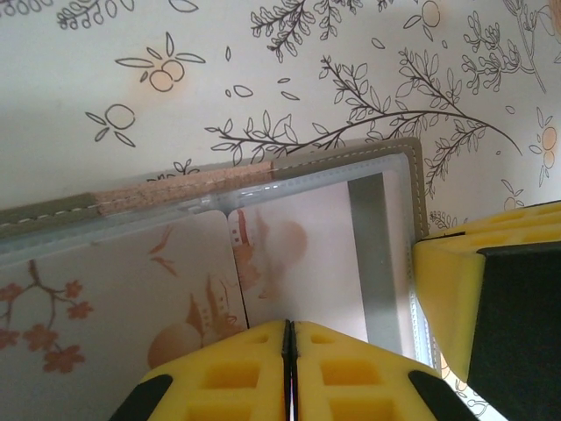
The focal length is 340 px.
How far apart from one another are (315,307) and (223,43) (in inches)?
2.98

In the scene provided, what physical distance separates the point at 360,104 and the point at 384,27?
2.7cm

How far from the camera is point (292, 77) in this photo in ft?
0.314

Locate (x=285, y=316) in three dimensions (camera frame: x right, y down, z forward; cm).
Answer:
(0.0, 2.9, 9.4)

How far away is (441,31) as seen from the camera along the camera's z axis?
0.122 meters

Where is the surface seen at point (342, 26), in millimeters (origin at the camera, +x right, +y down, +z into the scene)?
(18, -55, 102)

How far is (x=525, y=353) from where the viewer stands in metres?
0.075

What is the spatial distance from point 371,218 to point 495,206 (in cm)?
7.8

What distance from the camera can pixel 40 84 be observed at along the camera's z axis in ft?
0.227

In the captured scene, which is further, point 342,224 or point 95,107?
point 342,224

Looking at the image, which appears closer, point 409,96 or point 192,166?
point 192,166

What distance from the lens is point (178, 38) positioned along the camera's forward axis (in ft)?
0.265

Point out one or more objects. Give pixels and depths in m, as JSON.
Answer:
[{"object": "wallet", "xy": [368, 153], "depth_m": 0.109}]

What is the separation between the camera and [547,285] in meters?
0.069

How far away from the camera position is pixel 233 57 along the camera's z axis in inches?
3.44

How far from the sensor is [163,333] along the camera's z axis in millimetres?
77

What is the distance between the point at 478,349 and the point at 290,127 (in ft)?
0.246

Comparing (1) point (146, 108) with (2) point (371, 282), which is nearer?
(1) point (146, 108)
